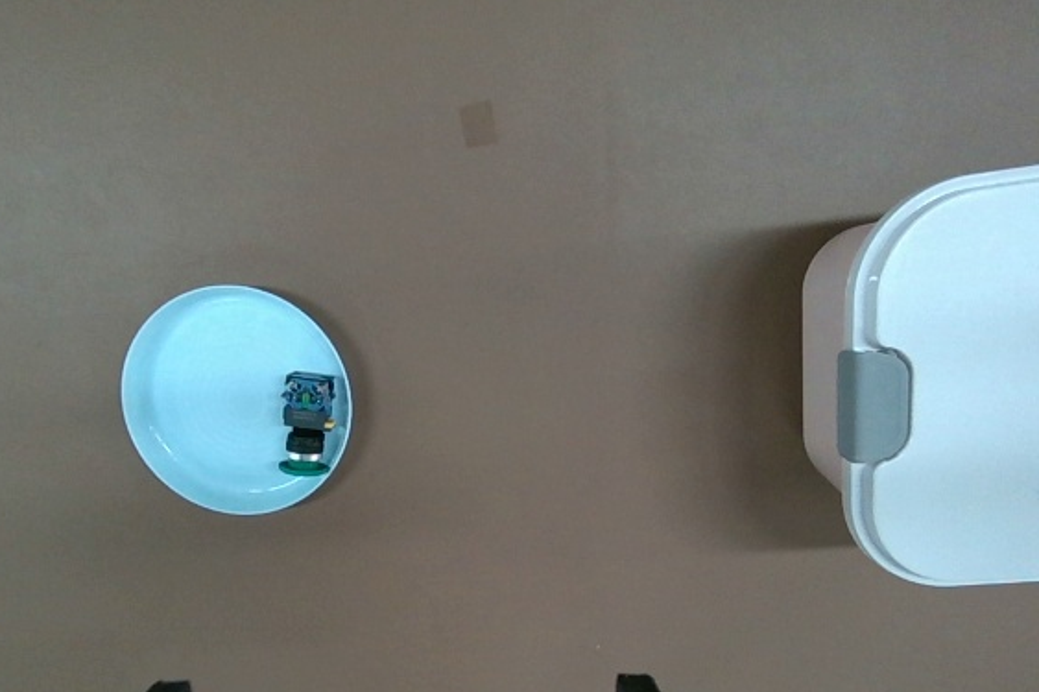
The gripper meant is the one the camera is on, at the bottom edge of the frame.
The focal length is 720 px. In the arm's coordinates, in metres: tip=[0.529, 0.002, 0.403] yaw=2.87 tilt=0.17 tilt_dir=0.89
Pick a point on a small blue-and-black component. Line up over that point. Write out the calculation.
Small blue-and-black component: pixel (307, 419)
Spot straight below the gripper: (476, 370)
Error right in the picture ≈ -0.129 m
Error up in the picture ≈ -0.031 m
Picture right, in the arm's axes = (cos(yaw), sin(yaw)) = (cos(2.87), sin(2.87)) = (-0.963, 0.268)
Picture up, in the arm's axes = (-sin(yaw), cos(yaw)) = (-0.268, -0.963)
Move = error right · picture right + error up · picture up = -0.129 · (-0.963, 0.268) + (-0.031) · (-0.268, -0.963) = (0.133, -0.005) m
Target = tip + move = (0.529, 0.002) + (0.133, -0.005) = (0.662, -0.003) m
Distance to move = √(0.133² + (-0.005)²) = 0.133 m
Already lined up (within 0.02 m)? 0.133 ≥ 0.02, so no
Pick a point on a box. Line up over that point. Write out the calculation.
Box: pixel (966, 377)
Spot straight below the gripper: (476, 370)
Error right in the picture ≈ 0.277 m
Error up in the picture ≈ 0.021 m
Picture right, in the arm's axes = (cos(yaw), sin(yaw)) = (cos(2.87), sin(2.87)) = (-0.963, 0.268)
Picture up, in the arm's axes = (-sin(yaw), cos(yaw)) = (-0.268, -0.963)
Move = error right · picture right + error up · picture up = 0.277 · (-0.963, 0.268) + 0.021 · (-0.268, -0.963) = (-0.272, 0.054) m
Target = tip + move = (0.529, 0.002) + (-0.272, 0.054) = (0.257, 0.056) m
Distance to move = √((-0.272)² + 0.054²) = 0.277 m
Already lined up (within 0.02 m)? 0.277 ≥ 0.02, so no
